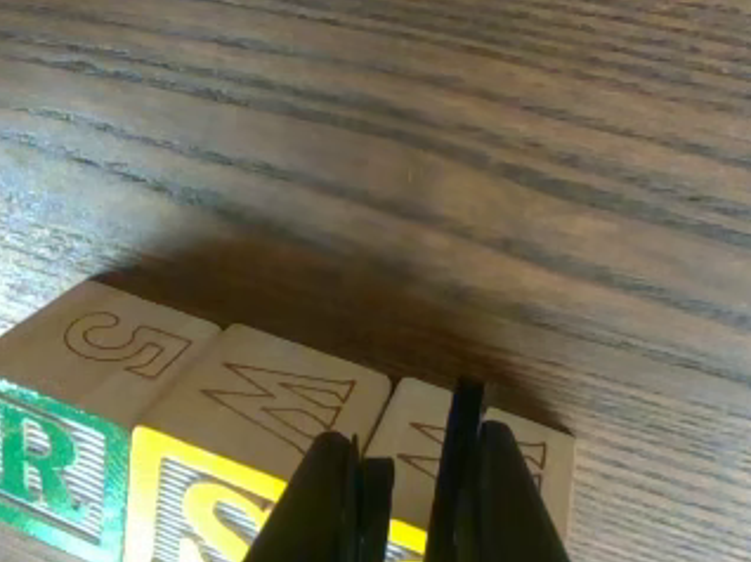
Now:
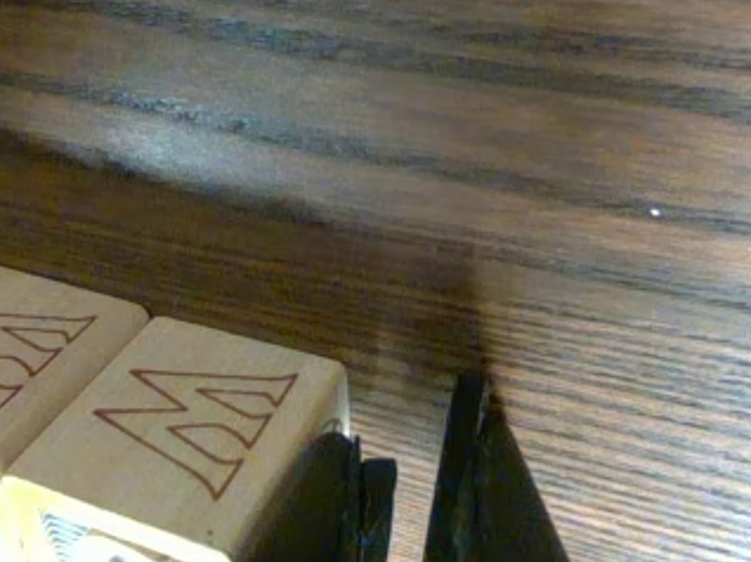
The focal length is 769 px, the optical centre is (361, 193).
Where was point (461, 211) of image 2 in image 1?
[670, 328]
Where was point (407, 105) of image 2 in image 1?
[648, 247]
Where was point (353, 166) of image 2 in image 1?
[589, 284]
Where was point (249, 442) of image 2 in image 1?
hidden
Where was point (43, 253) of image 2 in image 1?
[270, 319]
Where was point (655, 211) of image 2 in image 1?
out of view
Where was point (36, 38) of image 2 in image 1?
[336, 151]
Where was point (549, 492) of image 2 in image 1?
[682, 553]
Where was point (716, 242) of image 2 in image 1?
out of view
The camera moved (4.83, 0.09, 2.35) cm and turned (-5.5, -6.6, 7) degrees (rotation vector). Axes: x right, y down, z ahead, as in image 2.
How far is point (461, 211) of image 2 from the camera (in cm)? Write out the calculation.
Same point in image 1: (670, 328)
Lens distortion: small
Without the rotation = (670, 328) rotated by (5.5, 6.6, -7) degrees = (785, 213)
Parallax in x = 785 - 461 = 324 px
Pixels from centre = 785 - 361 = 424 px
Depth = (focal length * move right - pixels from centre * move ahead) / parallax = (769 * 4.83 - 424 * 2.35) / 324 = (3714.27 - 996.4) / 324 = 2717.87 / 324 = 8.4 cm
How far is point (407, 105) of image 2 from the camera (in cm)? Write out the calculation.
Same point in image 1: (648, 247)
Lens distortion: small
Without the rotation = (648, 247) rotated by (5.5, 6.6, -7) degrees = (754, 131)
Parallax in x = 754 - 407 = 347 px
Pixels from centre = 754 - 361 = 393 px
Depth = (focal length * move right - pixels from centre * move ahead) / parallax = (769 * 4.83 - 393 * 2.35) / 347 = (3714.27 - 923.55) / 347 = 2790.72 / 347 = 8.0 cm
